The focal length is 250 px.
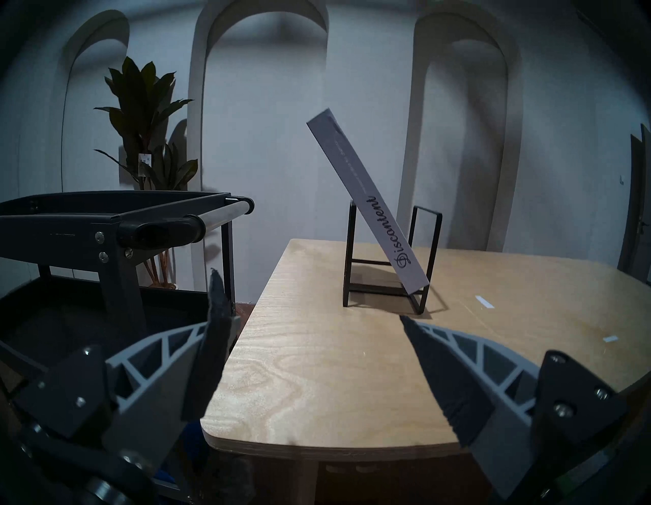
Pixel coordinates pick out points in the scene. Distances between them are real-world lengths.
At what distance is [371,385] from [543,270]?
0.648 metres

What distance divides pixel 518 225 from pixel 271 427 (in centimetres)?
194.5

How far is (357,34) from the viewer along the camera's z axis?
123.3 centimetres

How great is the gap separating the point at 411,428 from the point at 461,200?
183.2cm

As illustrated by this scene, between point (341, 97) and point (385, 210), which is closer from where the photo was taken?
point (385, 210)

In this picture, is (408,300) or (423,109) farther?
(423,109)

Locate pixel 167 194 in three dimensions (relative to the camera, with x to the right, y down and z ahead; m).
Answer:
(-0.348, -0.131, 0.527)

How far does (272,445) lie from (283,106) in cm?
173.4

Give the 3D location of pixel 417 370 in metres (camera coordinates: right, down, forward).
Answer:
(0.093, 0.115, 0.231)

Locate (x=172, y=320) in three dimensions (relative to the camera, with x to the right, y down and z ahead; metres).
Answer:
(-0.369, 0.168, 0.578)

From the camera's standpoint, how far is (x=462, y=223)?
1.717m

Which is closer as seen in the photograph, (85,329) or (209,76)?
(85,329)

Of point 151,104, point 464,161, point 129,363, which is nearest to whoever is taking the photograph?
point 129,363

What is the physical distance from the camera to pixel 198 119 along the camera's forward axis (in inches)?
58.17

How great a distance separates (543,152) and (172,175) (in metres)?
2.376

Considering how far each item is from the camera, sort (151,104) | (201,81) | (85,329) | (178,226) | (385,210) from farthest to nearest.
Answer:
(201,81)
(151,104)
(85,329)
(385,210)
(178,226)

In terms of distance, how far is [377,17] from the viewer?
1203mm

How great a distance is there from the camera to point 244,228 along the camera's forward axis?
1.718m

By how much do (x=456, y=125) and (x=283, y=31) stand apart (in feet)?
4.217

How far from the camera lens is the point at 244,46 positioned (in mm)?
1397

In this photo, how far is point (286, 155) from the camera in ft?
5.218

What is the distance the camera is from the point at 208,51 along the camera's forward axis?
1.396 meters

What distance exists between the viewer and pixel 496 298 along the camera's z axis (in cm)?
40.4
